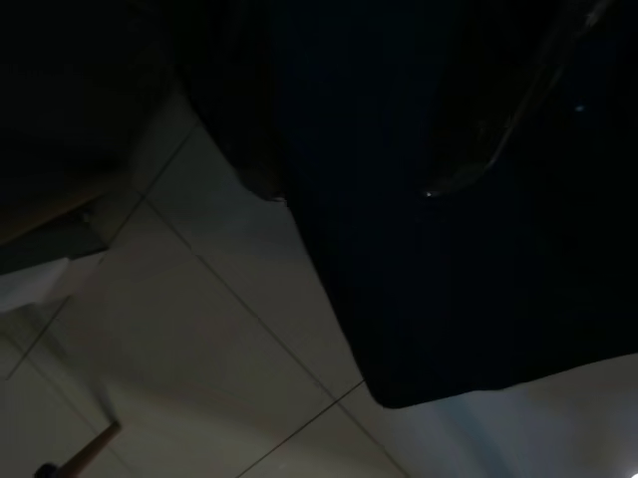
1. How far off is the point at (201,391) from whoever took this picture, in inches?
I'd estimate 34.3 inches.
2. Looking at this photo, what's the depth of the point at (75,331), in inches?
Its depth is about 36.2 inches.
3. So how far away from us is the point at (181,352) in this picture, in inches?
About 34.1 inches.
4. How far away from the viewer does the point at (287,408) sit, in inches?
The point at (287,408) sits about 32.7 inches away.
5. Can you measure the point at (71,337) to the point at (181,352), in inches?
Best guess: 11.4 inches.
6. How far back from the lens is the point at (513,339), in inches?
About 26.7 inches.
